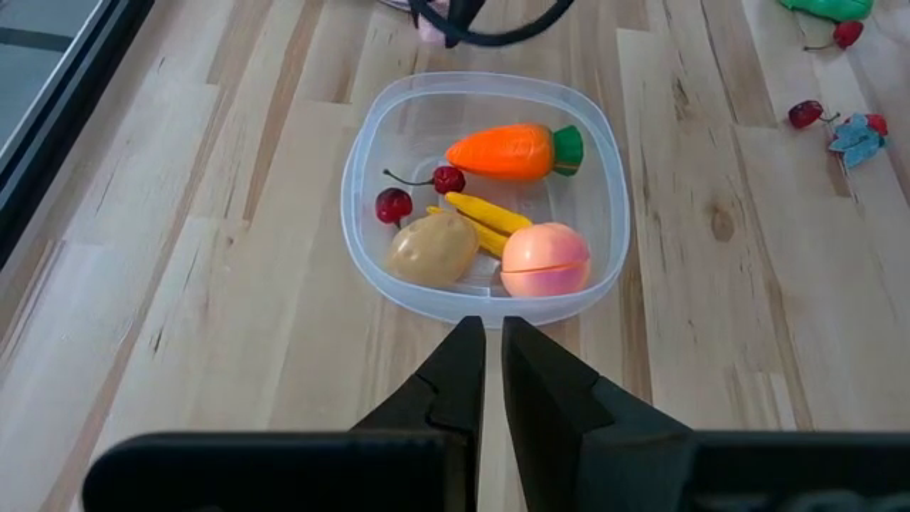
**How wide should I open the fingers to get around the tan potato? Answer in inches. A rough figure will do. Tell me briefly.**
Just about 2 inches.

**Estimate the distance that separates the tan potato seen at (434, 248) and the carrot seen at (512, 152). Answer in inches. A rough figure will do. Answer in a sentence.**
It's about 3 inches.

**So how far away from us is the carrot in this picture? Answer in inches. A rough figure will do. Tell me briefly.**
About 12 inches.

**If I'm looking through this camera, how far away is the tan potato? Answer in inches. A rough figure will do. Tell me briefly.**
11 inches, roughly.

